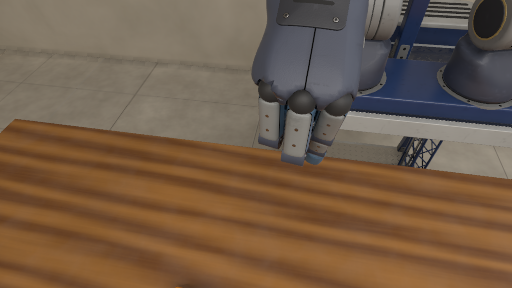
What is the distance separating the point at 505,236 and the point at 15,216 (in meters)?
0.84

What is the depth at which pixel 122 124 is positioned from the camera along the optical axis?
6.427ft

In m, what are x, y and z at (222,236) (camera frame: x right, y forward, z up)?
(-0.056, 0.521, -0.155)

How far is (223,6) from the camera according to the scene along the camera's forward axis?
2.00m

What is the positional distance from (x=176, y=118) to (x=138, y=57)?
79.0 cm

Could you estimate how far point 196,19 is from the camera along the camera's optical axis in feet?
6.89

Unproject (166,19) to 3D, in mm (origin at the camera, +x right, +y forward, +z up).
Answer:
(-617, 2141, 858)

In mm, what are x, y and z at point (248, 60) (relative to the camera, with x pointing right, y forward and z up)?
(-55, 2260, 608)

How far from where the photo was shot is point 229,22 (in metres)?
2.07

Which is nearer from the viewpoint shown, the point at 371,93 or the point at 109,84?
the point at 371,93

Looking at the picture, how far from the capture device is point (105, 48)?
7.939 ft

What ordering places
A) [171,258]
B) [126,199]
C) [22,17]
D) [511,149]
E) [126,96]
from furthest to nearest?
[22,17], [126,96], [511,149], [126,199], [171,258]

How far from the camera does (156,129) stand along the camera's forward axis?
192.1 centimetres

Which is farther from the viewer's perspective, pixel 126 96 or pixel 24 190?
pixel 126 96

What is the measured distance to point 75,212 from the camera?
1.837 feet

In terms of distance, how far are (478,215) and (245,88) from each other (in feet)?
5.84

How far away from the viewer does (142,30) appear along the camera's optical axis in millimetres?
2240

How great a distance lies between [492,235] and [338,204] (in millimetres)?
249

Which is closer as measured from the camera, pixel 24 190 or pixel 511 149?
pixel 24 190

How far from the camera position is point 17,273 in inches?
19.22

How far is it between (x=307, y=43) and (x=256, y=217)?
43.2 cm

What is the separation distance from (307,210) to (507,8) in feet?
1.56

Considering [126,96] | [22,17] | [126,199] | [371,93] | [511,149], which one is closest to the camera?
[126,199]
